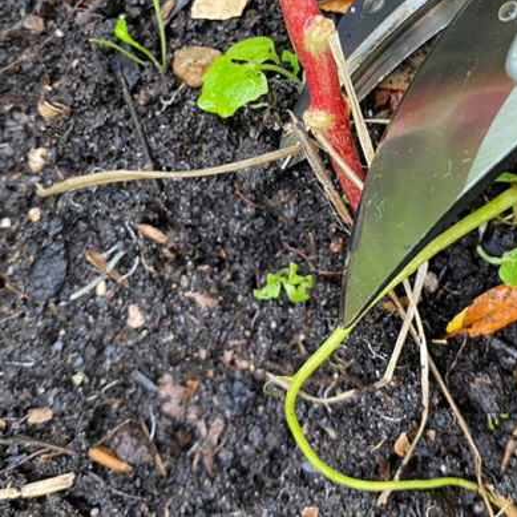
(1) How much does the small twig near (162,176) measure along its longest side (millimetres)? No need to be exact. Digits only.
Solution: 36
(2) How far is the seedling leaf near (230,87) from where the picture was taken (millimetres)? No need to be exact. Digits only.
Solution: 156
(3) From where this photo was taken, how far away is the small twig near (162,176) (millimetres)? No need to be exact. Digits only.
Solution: 155
